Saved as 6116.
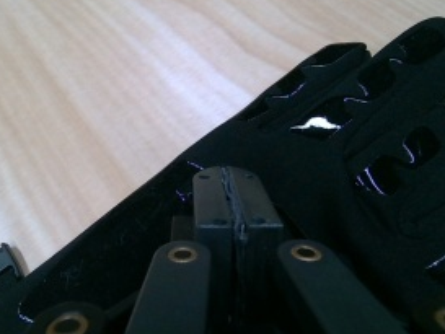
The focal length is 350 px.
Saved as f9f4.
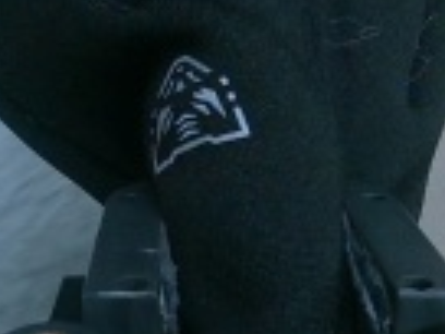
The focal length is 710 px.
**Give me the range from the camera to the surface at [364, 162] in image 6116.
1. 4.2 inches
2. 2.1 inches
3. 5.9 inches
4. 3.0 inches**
1

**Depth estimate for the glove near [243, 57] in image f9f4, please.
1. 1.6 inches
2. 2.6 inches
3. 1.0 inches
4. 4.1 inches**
4

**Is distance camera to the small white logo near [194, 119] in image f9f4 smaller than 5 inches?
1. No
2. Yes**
2

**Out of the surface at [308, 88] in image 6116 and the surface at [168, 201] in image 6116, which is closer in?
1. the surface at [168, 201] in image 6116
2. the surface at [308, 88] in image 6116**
1

